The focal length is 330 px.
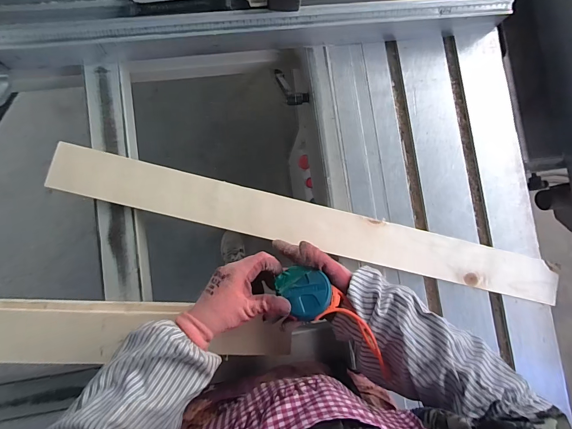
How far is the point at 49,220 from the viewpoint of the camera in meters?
1.376

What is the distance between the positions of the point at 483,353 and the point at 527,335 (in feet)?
0.853

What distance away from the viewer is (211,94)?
1279 millimetres

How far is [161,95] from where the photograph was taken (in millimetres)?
1191

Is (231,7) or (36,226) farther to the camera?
(36,226)

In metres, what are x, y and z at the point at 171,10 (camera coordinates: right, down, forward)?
(-0.166, -0.298, 0.473)

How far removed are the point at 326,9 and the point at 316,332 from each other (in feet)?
1.698

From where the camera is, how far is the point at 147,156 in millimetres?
1235

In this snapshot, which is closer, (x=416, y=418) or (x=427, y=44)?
(x=416, y=418)

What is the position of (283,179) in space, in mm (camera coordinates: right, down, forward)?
(-9, -144, 1349)

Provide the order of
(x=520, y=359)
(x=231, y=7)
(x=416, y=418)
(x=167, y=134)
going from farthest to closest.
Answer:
(x=167, y=134) > (x=520, y=359) > (x=231, y=7) > (x=416, y=418)

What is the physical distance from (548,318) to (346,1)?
1.982 feet

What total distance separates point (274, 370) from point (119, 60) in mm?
536

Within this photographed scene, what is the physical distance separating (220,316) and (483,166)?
0.494 metres

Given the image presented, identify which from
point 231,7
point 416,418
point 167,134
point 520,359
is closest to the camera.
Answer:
point 416,418

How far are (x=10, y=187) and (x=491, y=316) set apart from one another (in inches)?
65.89

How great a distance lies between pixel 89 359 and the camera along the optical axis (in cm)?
46.6

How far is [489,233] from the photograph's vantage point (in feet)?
1.791

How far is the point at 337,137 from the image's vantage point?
1.771ft

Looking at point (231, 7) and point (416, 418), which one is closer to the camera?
point (416, 418)

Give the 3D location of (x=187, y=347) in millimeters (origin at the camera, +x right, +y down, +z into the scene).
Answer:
(-103, 140, 348)

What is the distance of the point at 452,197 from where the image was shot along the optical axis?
1.786 ft

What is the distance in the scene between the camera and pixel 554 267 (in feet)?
1.718
